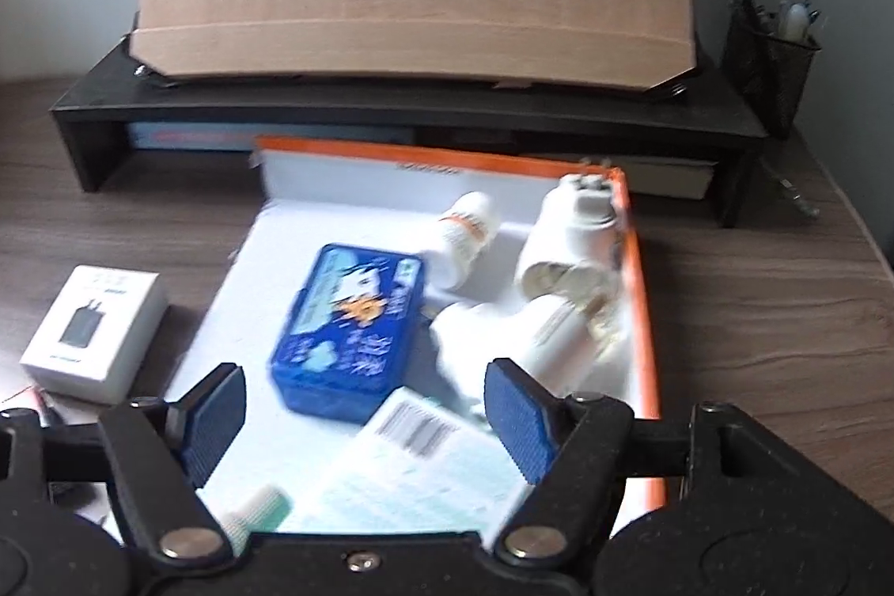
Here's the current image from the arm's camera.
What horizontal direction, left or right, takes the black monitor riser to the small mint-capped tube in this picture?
left

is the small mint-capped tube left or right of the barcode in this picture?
left

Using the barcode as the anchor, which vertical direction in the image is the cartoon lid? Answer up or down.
up

